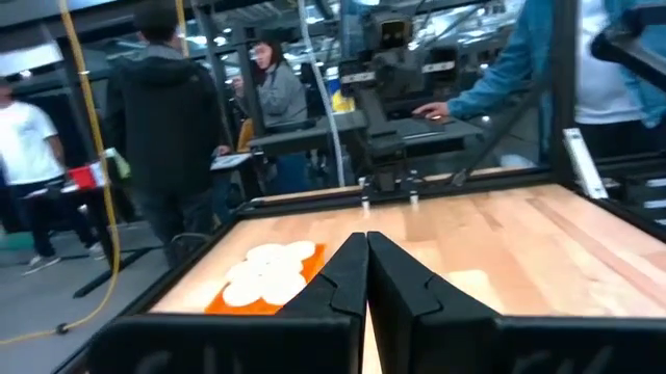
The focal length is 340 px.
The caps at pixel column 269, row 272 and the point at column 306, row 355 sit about 38 centimetres from each other.
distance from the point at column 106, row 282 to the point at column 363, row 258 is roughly 303 centimetres
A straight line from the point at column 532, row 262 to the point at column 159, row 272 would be 266 centimetres long.
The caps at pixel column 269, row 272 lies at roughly 40 centimetres from the camera.
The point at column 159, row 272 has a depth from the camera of 251 centimetres.
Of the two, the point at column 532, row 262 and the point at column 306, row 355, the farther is the point at column 532, row 262.
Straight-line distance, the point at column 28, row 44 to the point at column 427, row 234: 359 centimetres.
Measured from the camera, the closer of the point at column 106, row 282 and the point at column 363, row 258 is the point at column 363, row 258.
